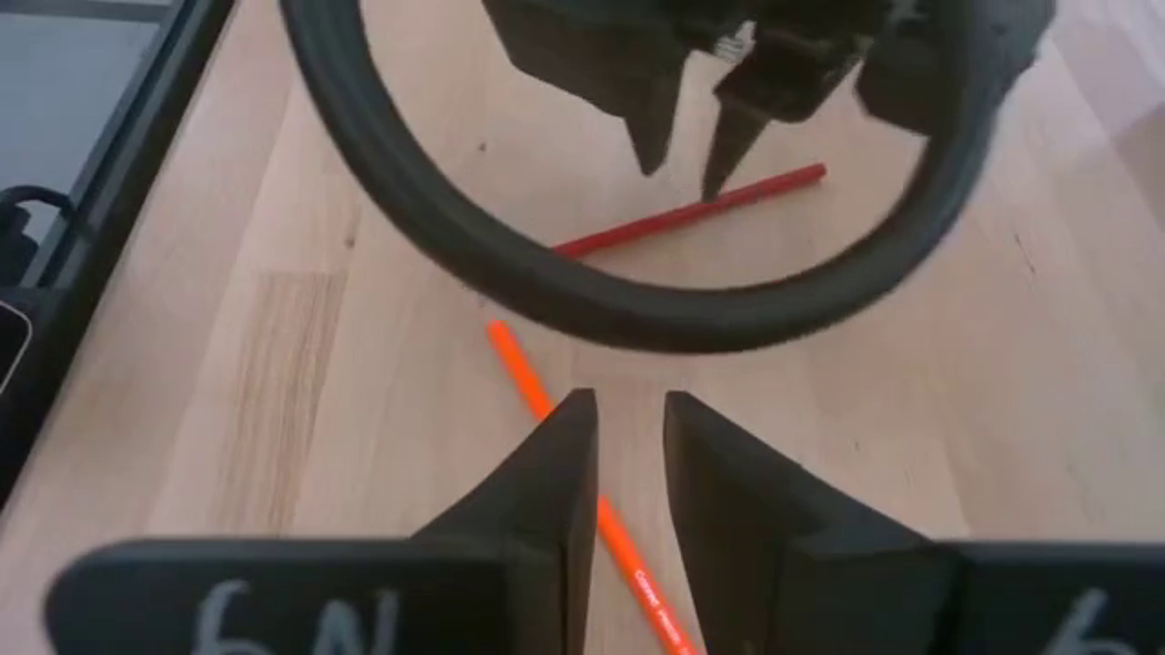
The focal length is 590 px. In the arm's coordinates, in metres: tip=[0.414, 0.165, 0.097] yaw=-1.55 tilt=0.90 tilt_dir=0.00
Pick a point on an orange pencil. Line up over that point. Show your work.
Orange pencil: pixel (621, 546)
Where the gripper would land: (602, 540)
Offset right in the image ≈ 0.006 m
Offset up in the image ≈ -0.003 m
Image right, in the arm's axes = (cos(yaw), sin(yaw)) = (cos(-1.55), sin(-1.55)) = (0.021, -1.000)
Image up, in the arm's axes = (-sin(yaw), cos(yaw)) = (1.000, 0.021)
Move = offset right × image right + offset up × image up = 0.006 × (0.021, -1.000) + (-0.003) × (1.000, 0.021) = (-0.003, -0.006) m
Goal = tip + move = (0.414, 0.165) + (-0.003, -0.006) = (0.411, 0.159) m
Distance to move = √((-0.003)² + (-0.006)²) = 0.007 m
Lined up before moving (within 0.02 m)? 0.007 < 0.02, so yes
